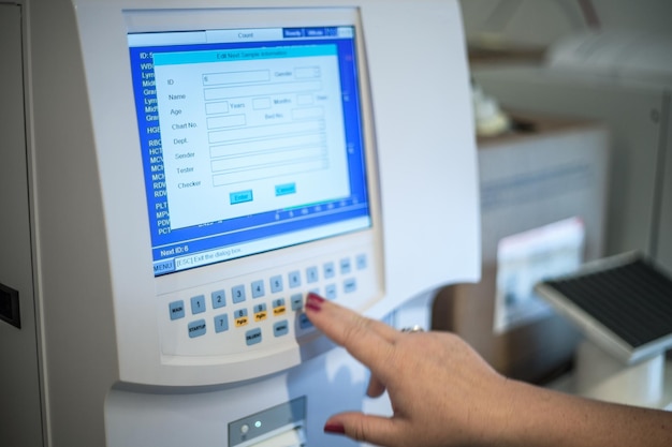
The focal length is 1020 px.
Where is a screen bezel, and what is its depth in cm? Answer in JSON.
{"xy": [366, 125], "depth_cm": 77.3}
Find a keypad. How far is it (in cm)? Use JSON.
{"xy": [262, 302], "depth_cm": 72.4}
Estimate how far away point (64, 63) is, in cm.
64.4
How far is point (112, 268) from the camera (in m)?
0.646
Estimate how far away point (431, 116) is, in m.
0.802
